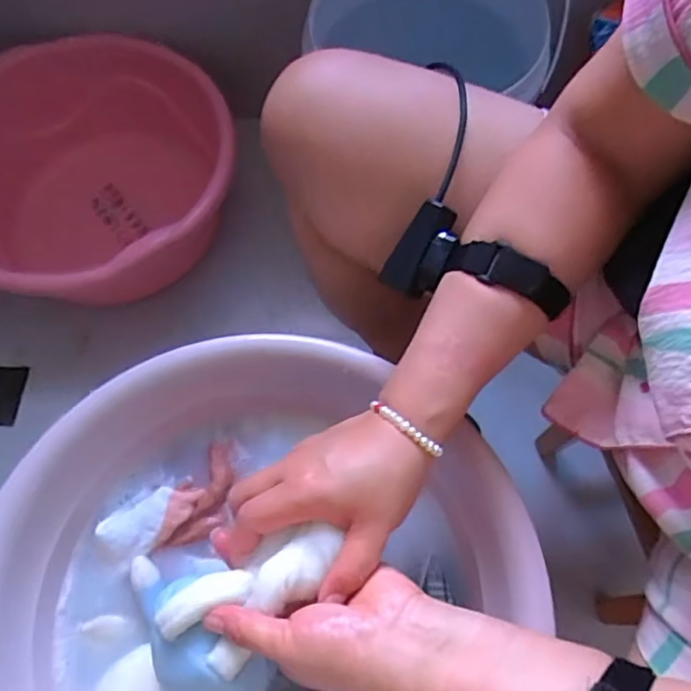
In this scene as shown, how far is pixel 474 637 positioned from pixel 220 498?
256 millimetres

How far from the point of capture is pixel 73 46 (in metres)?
0.953

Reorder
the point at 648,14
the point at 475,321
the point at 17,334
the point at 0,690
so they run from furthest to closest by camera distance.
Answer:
the point at 17,334, the point at 0,690, the point at 475,321, the point at 648,14

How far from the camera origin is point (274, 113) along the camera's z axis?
1.535 feet

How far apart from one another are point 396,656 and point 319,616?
0.161 feet

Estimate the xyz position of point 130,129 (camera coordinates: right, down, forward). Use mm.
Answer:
(-418, -421, 1139)

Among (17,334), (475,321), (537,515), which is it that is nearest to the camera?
(475,321)

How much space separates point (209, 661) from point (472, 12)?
3.304 feet

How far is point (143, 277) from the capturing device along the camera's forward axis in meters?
0.883

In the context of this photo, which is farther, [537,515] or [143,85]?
[143,85]

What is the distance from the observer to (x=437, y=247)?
0.405 meters

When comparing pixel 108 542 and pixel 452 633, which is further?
pixel 108 542

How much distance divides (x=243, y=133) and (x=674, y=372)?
1.093 meters

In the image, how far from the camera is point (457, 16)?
3.159ft

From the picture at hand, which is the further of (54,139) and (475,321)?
(54,139)

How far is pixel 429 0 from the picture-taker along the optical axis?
2.989 feet

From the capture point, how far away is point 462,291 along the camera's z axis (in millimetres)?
382

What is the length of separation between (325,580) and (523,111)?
379mm

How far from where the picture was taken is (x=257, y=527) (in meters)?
0.362

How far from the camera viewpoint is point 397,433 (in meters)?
0.368

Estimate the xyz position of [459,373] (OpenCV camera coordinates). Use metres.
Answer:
(0.072, 0.017, 0.368)

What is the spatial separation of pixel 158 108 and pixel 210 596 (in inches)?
39.45

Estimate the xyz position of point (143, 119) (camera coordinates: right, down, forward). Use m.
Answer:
(-0.389, -0.435, 1.123)
